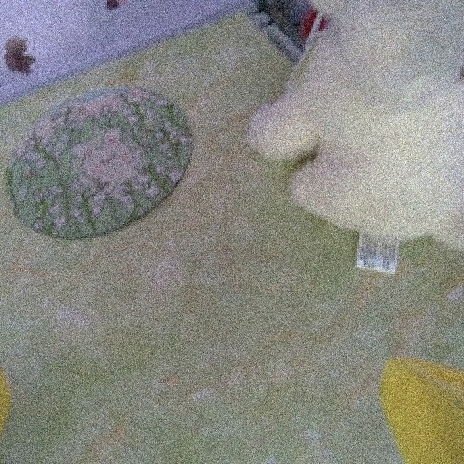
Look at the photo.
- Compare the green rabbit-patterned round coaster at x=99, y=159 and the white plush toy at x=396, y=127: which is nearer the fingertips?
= white plush toy
